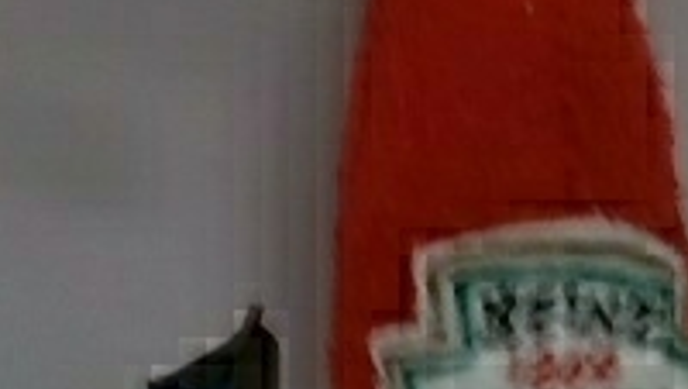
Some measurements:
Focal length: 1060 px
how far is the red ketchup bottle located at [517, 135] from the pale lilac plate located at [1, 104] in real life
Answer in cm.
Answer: Somewhere around 11 cm.
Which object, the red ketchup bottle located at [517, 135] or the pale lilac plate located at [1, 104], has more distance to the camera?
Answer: The pale lilac plate is the farther one.
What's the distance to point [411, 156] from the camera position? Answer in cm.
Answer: Estimated at 19 cm.
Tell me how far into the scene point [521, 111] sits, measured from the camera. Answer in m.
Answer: Close to 0.19 m.
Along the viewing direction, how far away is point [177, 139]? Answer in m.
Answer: It's roughly 0.22 m from the lens.
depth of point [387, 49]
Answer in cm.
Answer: Approximately 20 cm.
